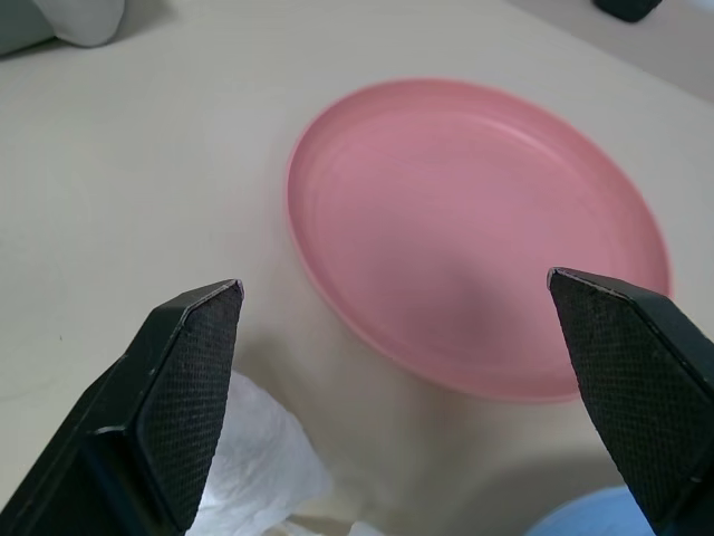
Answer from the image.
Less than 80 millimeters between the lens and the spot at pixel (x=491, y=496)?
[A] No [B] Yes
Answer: [A]
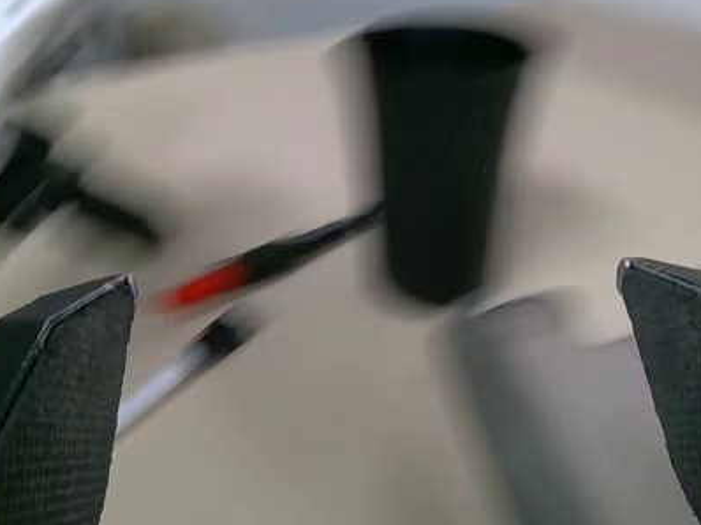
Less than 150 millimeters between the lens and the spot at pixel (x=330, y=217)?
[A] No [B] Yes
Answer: [A]
